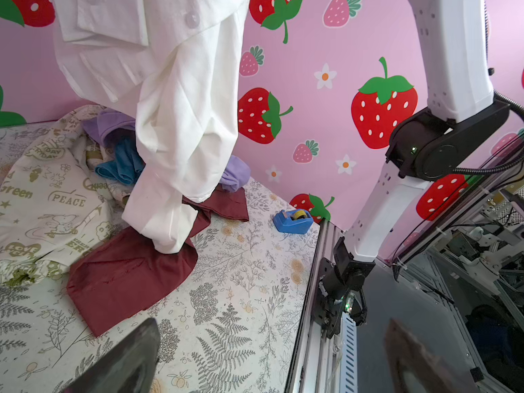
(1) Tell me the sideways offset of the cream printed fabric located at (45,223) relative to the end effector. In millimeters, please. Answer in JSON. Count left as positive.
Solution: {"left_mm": 343}
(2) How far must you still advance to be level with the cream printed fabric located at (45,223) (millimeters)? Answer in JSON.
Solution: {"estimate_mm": 235}
